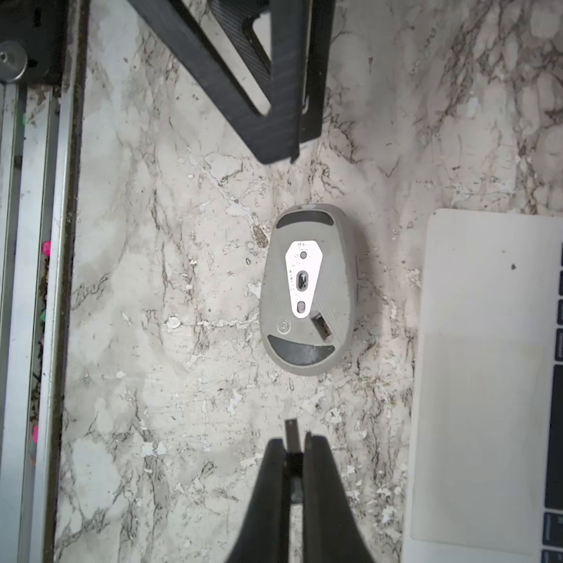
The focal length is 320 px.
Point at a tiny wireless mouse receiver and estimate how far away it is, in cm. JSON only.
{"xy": [307, 303], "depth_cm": 20.1}
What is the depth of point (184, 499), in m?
0.245
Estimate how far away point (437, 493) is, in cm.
22.3
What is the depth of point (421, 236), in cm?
23.4
